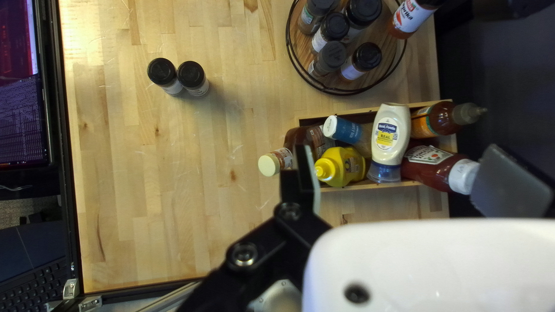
With x increasing rightward, is the step dx from the image centre to the jar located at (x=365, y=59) positive?
1. no
2. yes
2
Which side edge of the frame is the jar farthest from: right or left?
1. left
2. right
1
One statement says the keyboard located at (x=31, y=289) is right of the image centre; another says it is left. Which should be rejected, the first or the second?
1. the second
2. the first
2
